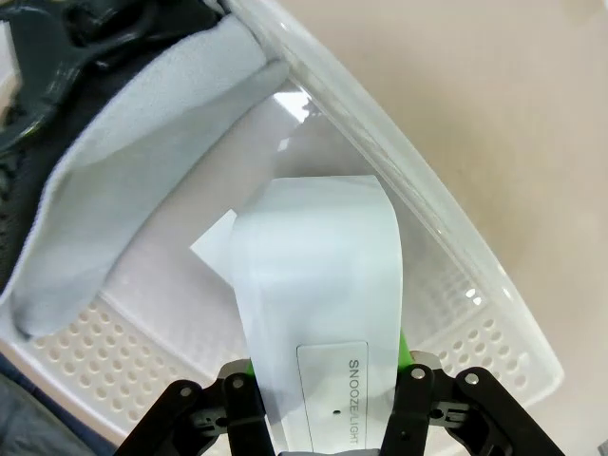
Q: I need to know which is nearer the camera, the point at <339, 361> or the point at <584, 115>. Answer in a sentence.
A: Checking the point at <339, 361> against the point at <584, 115>, the one with less depth is the point at <339, 361>.
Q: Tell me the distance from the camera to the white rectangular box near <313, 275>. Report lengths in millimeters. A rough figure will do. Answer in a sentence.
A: Seen from the camera, the white rectangular box near <313, 275> lies at a depth of 87 mm.
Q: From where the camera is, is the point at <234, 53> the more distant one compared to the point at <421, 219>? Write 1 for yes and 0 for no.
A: 0
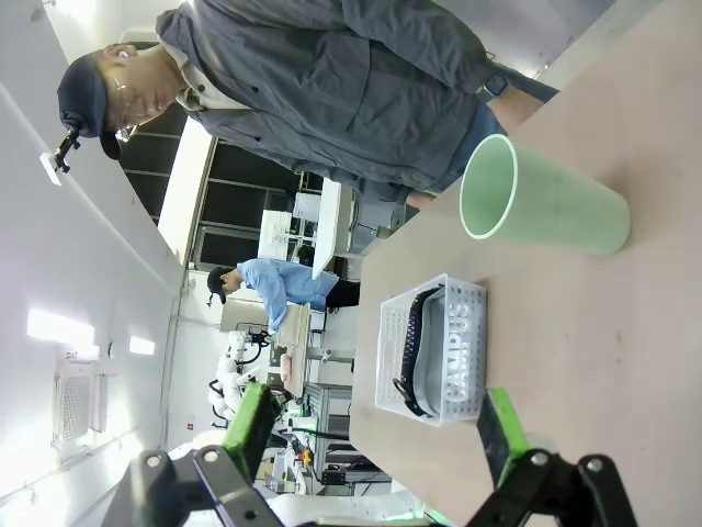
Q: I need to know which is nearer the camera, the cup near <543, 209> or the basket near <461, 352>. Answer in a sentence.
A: Checking the cup near <543, 209> against the basket near <461, 352>, the one with less depth is the cup.
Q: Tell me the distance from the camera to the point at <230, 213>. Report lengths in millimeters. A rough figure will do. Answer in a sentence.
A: Seen from the camera, the point at <230, 213> lies at a depth of 5412 mm.
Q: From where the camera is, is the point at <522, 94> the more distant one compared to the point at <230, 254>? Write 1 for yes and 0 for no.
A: 0
